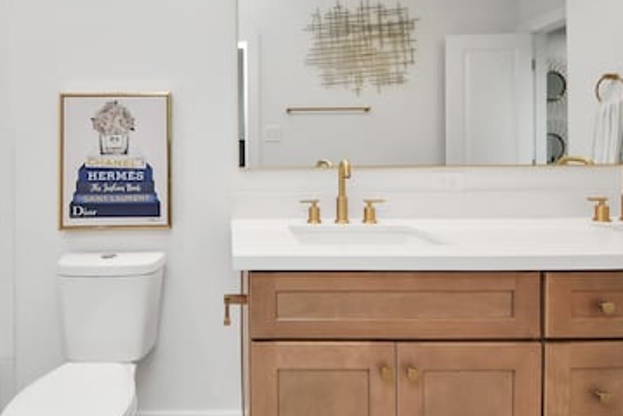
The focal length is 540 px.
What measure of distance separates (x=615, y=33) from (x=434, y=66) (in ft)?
2.10

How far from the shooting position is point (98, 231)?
6.16ft

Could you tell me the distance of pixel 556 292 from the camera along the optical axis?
4.71 ft

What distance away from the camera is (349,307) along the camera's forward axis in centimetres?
137

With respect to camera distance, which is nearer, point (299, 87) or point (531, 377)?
point (531, 377)

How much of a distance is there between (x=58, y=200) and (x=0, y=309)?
1.47ft

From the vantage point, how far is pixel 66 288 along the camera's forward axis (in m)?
1.72

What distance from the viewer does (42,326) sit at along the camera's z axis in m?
1.89

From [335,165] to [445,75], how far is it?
1.65ft

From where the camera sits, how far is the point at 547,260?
4.68 feet

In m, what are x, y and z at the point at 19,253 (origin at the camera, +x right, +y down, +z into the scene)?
(-1.06, 0.17, 1.85)

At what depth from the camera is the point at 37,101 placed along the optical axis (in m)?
1.80

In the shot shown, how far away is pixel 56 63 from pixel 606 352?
184 centimetres

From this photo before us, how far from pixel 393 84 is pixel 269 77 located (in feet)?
1.44

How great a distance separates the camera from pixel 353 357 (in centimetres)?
137

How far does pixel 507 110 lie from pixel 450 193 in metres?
0.35

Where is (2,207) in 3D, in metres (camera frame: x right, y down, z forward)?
(-1.11, 0.00, 1.81)

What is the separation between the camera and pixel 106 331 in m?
1.75

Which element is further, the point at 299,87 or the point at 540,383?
the point at 299,87

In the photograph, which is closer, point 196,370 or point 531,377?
point 531,377

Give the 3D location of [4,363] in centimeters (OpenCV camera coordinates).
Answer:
(-112, 57, 188)
